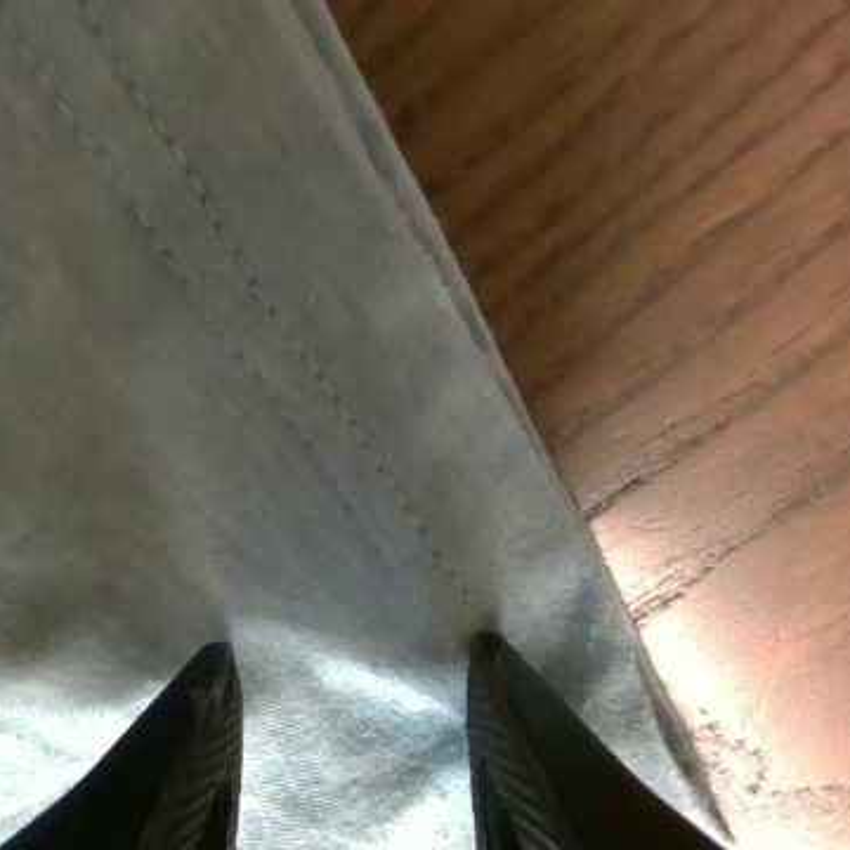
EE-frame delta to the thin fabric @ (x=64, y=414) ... left: 33 mm, up: 34 mm and forward: 10 mm
